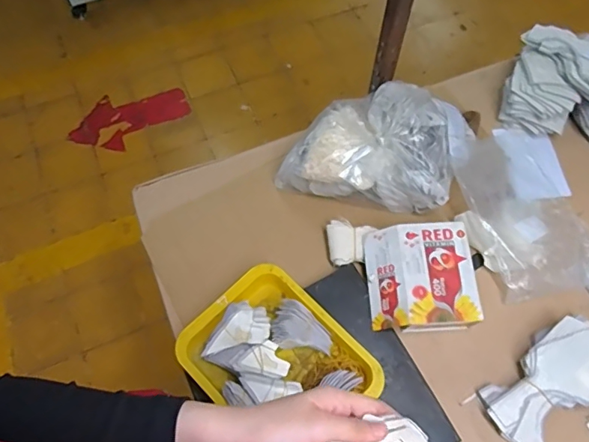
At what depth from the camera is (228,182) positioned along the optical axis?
84.7cm

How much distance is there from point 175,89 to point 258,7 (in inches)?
18.18

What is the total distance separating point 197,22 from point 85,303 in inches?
42.13

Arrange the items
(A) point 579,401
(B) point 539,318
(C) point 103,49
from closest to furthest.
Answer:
(A) point 579,401 < (B) point 539,318 < (C) point 103,49

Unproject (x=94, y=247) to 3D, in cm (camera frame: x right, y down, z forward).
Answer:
(-64.2, 8.5, 155.2)

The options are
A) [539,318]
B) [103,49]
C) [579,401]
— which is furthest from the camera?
[103,49]

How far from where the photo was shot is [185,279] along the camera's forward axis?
0.785 meters

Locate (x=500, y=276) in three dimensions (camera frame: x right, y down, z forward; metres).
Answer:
(0.328, 0.088, 0.771)

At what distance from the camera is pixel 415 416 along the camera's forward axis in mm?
684

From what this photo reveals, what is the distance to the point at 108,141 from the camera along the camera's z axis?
64.63 inches

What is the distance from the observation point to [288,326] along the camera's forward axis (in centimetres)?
67.4

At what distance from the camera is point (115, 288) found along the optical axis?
4.826ft

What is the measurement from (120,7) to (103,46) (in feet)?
0.527

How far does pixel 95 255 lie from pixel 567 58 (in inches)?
54.29

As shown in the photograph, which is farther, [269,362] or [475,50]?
[475,50]

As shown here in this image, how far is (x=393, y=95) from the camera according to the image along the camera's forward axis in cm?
80.6

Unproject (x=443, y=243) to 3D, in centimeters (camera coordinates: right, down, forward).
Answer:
(22.7, 3.4, 73.3)

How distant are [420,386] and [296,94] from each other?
1.281 meters

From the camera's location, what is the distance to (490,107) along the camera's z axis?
2.942ft

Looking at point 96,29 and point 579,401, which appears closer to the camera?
point 579,401

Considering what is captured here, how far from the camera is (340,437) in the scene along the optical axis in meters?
0.349

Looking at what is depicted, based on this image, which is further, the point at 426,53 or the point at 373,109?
the point at 426,53

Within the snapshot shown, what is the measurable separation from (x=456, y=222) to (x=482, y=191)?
0.082 m
